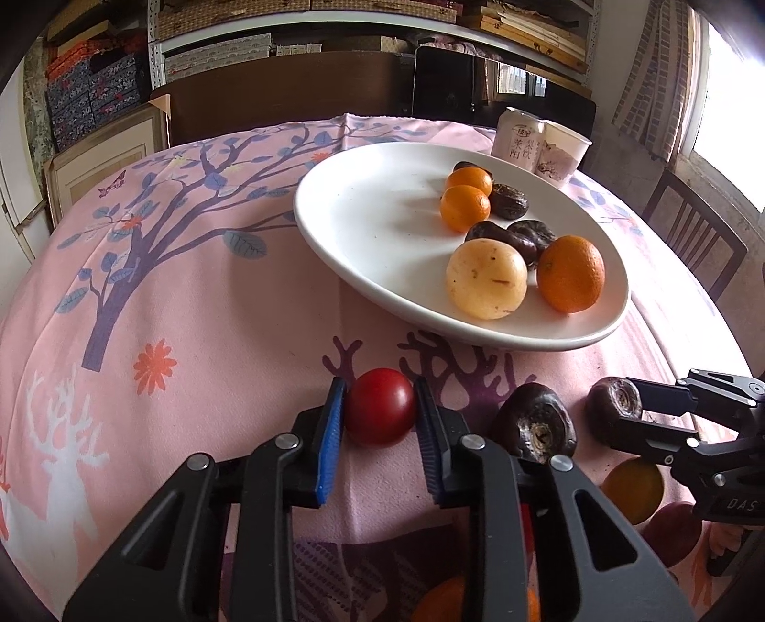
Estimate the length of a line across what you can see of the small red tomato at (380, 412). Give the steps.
Actual span ≈ 3.2 cm
Opposite edges: (380, 367), (380, 448)
Span in the image = 448 − 367 = 81 px
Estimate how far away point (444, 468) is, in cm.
7.2
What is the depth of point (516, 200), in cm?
22.1
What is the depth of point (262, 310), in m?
0.157
